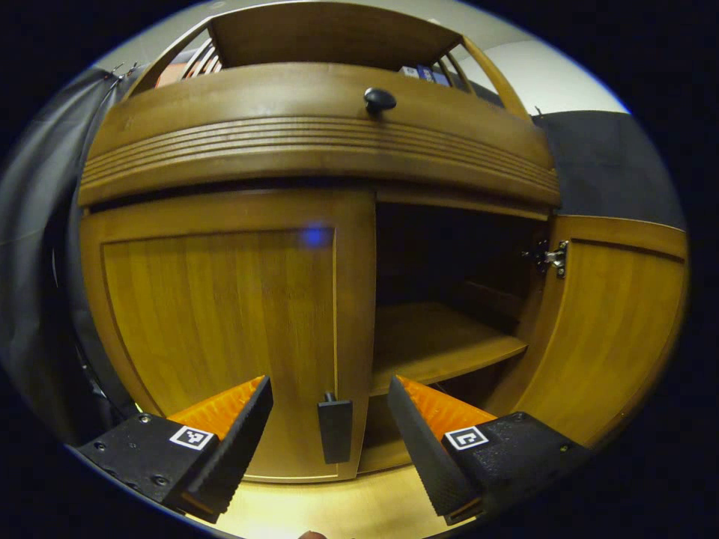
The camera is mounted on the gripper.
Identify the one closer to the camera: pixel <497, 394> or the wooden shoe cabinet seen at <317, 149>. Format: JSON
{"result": "wooden shoe cabinet seen at <317, 149>"}
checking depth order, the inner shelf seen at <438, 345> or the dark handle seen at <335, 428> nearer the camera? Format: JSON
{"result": "dark handle"}
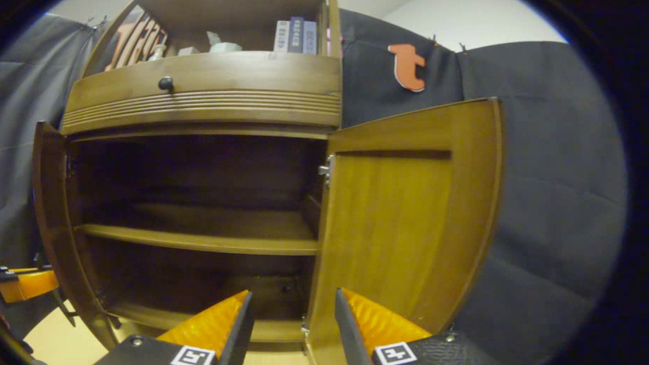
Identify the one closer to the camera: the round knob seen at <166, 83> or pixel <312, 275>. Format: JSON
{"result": "round knob seen at <166, 83>"}
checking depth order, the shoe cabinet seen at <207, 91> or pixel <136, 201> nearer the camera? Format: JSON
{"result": "shoe cabinet seen at <207, 91>"}
